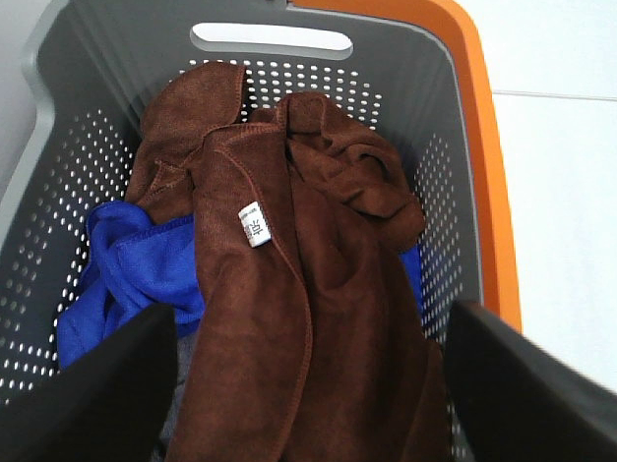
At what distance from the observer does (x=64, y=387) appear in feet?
0.266

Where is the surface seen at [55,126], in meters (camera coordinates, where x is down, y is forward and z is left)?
(-0.065, 0.301, 0.156)

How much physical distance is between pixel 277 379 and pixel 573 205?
0.322m

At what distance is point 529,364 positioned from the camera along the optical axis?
89 millimetres

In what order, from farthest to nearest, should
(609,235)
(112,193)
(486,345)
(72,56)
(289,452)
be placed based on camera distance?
(609,235) > (112,193) > (72,56) > (289,452) > (486,345)

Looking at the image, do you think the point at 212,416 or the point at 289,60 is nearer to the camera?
the point at 212,416

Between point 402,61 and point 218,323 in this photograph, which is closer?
point 218,323

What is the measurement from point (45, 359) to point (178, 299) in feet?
0.296

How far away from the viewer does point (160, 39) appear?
0.339m

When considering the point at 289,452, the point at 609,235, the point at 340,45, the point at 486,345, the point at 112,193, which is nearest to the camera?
the point at 486,345

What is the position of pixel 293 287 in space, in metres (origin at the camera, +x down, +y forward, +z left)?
(0.037, 0.318, 0.010)

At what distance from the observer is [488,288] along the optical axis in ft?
0.760

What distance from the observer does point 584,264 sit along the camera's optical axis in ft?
1.391

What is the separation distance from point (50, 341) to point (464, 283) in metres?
0.264

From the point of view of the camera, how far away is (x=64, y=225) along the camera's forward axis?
1.066 feet

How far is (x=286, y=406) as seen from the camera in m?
0.281

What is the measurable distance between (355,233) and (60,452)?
0.284 meters

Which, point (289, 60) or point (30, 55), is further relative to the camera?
point (289, 60)

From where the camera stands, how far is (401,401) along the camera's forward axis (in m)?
0.284

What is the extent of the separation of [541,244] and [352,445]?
26.2cm

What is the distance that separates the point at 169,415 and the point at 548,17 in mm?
541

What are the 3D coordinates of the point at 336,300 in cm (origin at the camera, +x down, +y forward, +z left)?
(4.5, 31.7, -1.8)

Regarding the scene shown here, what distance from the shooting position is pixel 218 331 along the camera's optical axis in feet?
0.962
